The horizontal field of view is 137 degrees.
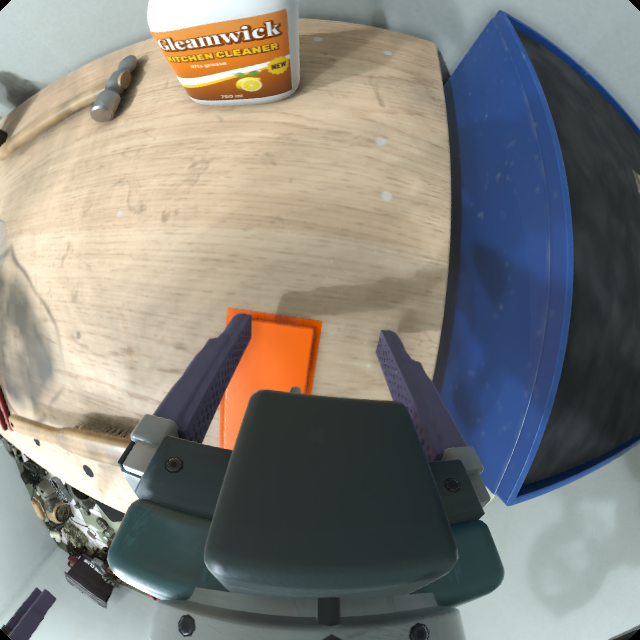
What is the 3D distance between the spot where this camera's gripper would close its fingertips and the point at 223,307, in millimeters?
77

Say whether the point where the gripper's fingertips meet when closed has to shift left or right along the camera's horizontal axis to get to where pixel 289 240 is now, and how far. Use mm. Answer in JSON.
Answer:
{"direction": "left", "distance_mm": 20}

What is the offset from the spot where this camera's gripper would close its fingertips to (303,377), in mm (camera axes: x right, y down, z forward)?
(-9, 34, 26)

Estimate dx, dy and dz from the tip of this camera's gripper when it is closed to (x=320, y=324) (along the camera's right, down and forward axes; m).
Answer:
(0.003, -0.006, 0.028)

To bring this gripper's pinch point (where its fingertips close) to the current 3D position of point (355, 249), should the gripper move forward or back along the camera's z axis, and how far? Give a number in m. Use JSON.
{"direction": "forward", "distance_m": 0.026}

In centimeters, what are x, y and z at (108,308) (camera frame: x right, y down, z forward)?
(-19.1, -1.0, 18.9)

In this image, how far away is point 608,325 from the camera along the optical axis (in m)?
0.127

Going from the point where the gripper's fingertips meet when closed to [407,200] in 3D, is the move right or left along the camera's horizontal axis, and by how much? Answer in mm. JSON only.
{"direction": "right", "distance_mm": 73}

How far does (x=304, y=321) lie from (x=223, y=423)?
0.357 ft

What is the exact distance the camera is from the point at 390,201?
0.192m

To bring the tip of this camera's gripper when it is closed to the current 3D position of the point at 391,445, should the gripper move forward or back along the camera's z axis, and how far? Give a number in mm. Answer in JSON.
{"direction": "back", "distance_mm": 130}

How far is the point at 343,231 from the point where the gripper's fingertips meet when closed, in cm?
8.1

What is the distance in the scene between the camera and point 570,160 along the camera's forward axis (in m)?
0.115

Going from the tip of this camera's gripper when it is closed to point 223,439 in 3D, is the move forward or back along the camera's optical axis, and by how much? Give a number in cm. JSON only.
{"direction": "forward", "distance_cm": 3.3}

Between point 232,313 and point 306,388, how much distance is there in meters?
0.080

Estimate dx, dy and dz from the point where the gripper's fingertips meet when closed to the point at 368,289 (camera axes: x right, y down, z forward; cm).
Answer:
(3.9, -3.2, 2.9)

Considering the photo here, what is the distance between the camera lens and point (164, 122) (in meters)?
0.176

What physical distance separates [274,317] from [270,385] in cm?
5.1

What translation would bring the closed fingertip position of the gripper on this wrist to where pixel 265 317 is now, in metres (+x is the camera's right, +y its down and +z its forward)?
(-0.037, -0.011, 0.026)

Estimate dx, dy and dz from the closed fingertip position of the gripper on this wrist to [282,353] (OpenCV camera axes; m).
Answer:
(-0.024, 0.015, 0.024)
